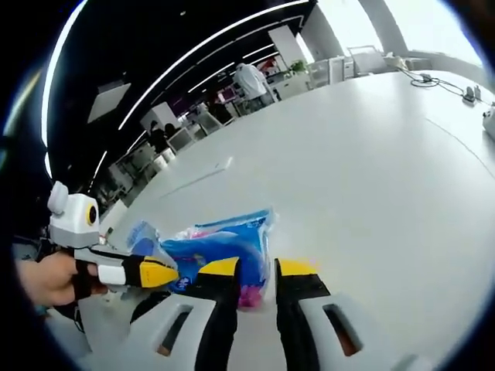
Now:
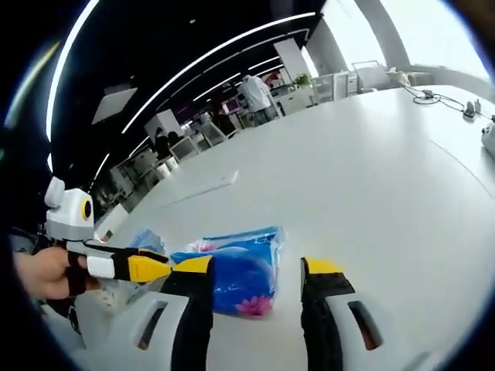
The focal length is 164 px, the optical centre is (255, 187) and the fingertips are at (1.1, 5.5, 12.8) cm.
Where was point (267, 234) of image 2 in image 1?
[258, 218]
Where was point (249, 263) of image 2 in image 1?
[239, 249]
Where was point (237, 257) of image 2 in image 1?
[226, 243]
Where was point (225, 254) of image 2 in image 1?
[215, 240]
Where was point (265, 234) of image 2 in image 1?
[257, 218]
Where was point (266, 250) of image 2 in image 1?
[255, 233]
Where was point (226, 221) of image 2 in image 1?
[218, 207]
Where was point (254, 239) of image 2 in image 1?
[246, 223]
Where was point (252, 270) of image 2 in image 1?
[243, 256]
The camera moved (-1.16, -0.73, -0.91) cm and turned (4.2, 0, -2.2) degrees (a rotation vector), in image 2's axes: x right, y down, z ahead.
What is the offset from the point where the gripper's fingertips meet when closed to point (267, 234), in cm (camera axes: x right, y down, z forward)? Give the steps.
Match in image 1: (258, 218)
Lens distortion: small
Without the rotation = (258, 218) rotated by (-4.2, 0, 2.2) degrees = (257, 231)
Shift in x = 257 − 267 = -10 px
Pixels from centre = 257 − 255 = 2 px
Depth = (focal length × move right − pixels from centre × move ahead) ÷ shift = (164 × (-1.16) − 2 × (-0.91)) ÷ (-10) = (-190.24 − (-1.82)) ÷ (-10) = -188.42 ÷ (-10) = 18.8 cm
Right of the camera = (x − centre x) × depth ÷ focal length = (267 − 255) × 18.8 ÷ 164 = 1.4 cm
Down from the camera = (y − centre y) × depth ÷ focal length = (234 − 187) × 18.8 ÷ 164 = 5.4 cm
Offset = (right, down, depth) − fingertips = (1.4, 5.4, 18.8) − (1.1, 5.5, 12.8) = (0.3, -0.1, 6.0) cm
Between the fingers? no
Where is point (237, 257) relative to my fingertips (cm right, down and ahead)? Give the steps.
Match in image 1: (226, 243)
Lens distortion: small
Without the rotation = (226, 243) rotated by (-4.2, 0, 2.2) degrees = (223, 256)
Shift in x = 223 − 237 = -14 px
Pixels from centre = 223 − 255 = -32 px
Depth = (focal length × move right − pixels from centre × move ahead) ÷ shift = (164 × (-1.16) − (-32) × (-0.91)) ÷ (-14) = (-190.24 − 29.12) ÷ (-14) = -219.36 ÷ (-14) = 15.7 cm
Right of the camera ≈ -1.9 cm
Down from the camera ≈ 7.2 cm
Offset = (right, down, depth) − fingertips = (-1.9, 7.2, 15.7) − (1.1, 5.5, 12.8) = (-3.0, 1.7, 2.9) cm
Between the fingers? no
